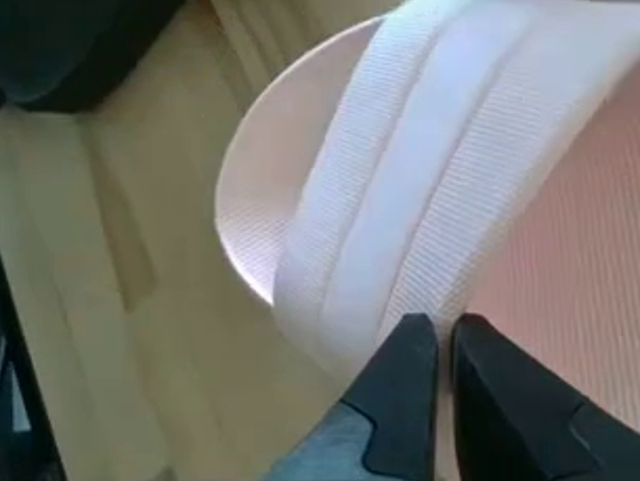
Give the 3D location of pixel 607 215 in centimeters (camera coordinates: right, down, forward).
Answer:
(6.2, -0.5, 14.2)

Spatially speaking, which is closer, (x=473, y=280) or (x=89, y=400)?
(x=473, y=280)

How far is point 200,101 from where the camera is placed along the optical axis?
27.9 centimetres

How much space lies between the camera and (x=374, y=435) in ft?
0.219

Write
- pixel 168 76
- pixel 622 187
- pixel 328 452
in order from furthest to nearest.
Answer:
pixel 168 76, pixel 622 187, pixel 328 452

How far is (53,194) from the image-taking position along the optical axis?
0.363 m

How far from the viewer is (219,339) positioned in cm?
27.5

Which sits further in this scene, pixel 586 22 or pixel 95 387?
pixel 95 387

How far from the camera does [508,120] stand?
0.109m

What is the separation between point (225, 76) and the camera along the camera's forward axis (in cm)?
26.7

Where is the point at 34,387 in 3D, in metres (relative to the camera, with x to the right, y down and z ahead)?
(-0.153, 0.079, 0.383)

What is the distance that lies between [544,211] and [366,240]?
0.146 ft

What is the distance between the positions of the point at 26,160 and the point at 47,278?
0.067 m

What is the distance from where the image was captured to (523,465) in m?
0.064

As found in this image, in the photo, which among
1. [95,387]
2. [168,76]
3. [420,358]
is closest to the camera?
[420,358]

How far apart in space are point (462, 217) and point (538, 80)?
26 mm

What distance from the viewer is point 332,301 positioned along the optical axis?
0.130m

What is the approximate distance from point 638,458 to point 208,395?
235mm

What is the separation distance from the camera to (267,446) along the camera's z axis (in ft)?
0.843

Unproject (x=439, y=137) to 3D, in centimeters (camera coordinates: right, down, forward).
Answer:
(2.1, -1.8, 11.9)

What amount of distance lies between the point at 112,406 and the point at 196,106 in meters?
0.150

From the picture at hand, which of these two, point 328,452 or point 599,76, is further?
point 599,76
